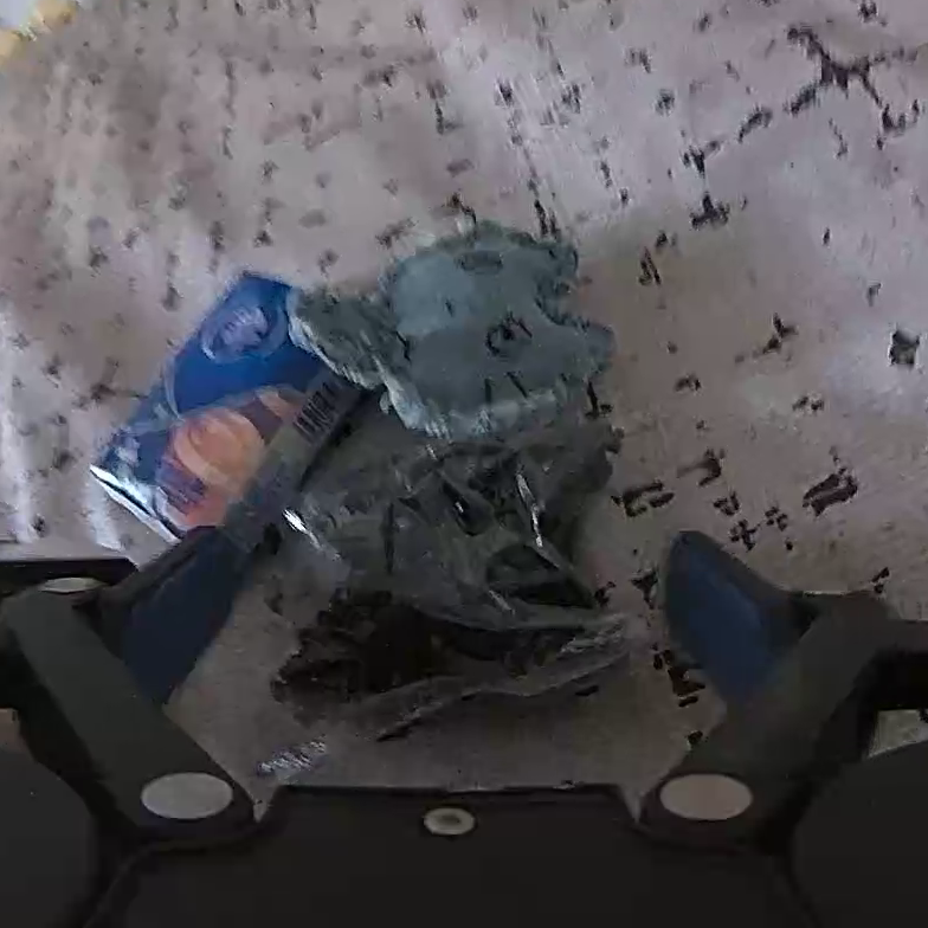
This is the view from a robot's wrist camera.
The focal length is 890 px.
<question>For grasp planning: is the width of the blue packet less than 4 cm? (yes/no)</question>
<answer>No</answer>
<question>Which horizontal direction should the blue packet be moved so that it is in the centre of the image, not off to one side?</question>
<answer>Right</answer>
